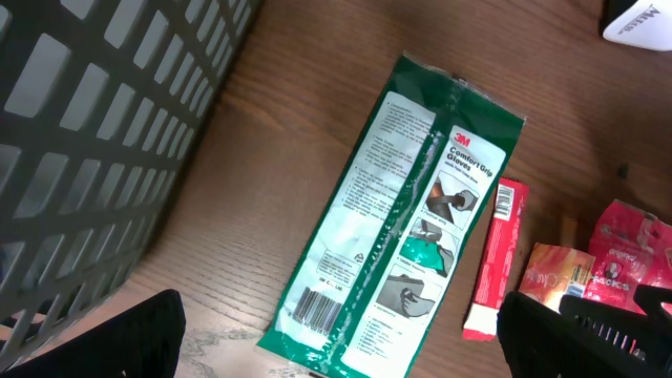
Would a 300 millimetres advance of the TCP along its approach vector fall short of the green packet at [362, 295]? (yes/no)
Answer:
No.
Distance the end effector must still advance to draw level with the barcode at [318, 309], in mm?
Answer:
153 millimetres or so.
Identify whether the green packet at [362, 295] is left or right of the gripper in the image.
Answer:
Right for the green packet at [362, 295].
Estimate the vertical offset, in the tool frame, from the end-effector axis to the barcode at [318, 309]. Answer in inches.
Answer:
For the arm to point straight at the barcode at [318, 309], its up/down shift in the end effector's frame is 6.1 inches down.
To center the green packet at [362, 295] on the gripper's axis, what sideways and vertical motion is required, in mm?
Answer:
Go 22 millimetres to the right and 148 millimetres down.
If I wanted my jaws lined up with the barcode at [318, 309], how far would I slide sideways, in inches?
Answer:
0.7 inches to the left, roughly.
